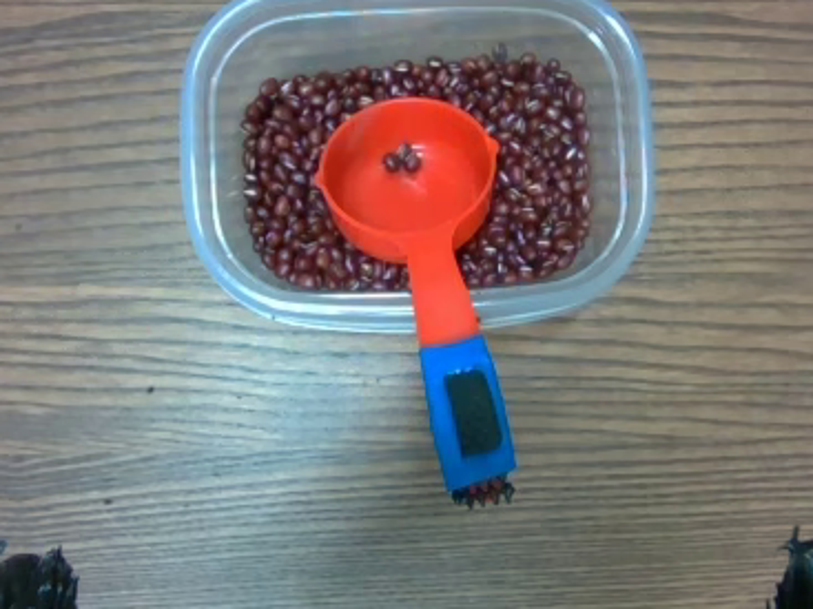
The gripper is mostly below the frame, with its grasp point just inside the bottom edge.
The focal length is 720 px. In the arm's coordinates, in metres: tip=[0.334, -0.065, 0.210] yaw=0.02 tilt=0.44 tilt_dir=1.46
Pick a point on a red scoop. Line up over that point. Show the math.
Red scoop: at (410, 176)
Going straight down, the gripper lands at: (400, 415)
Offset right in the image ≈ 0.002 m
Offset up in the image ≈ 0.095 m
Image right, in the arm's axes = (cos(yaw), sin(yaw)) = (cos(0.02), sin(0.02)) = (1.000, 0.020)
Image up, in the arm's axes = (-sin(yaw), cos(yaw)) = (-0.020, 1.000)
Move = offset right * image right + offset up * image up = 0.002 * (1.000, 0.020) + 0.095 * (-0.020, 1.000) = (0.000, 0.095) m
New position = tip + move = (0.334, -0.065) + (0.000, 0.095) = (0.334, 0.030) m
Length of the move = sqrt(0.000^2 + 0.095^2) = 0.095 m
Already lined up (within 0.02 m)? 0.095 >= 0.02, so no
